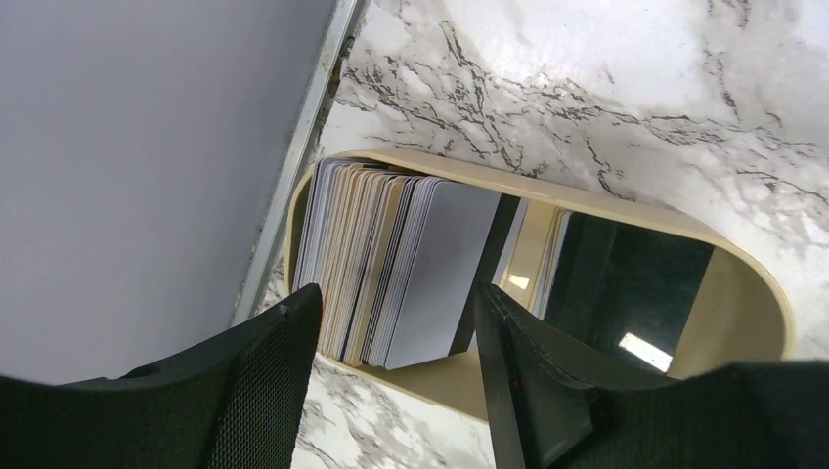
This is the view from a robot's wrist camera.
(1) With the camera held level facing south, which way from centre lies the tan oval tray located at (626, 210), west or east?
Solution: West
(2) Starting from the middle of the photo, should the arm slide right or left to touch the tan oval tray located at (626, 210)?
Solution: Right
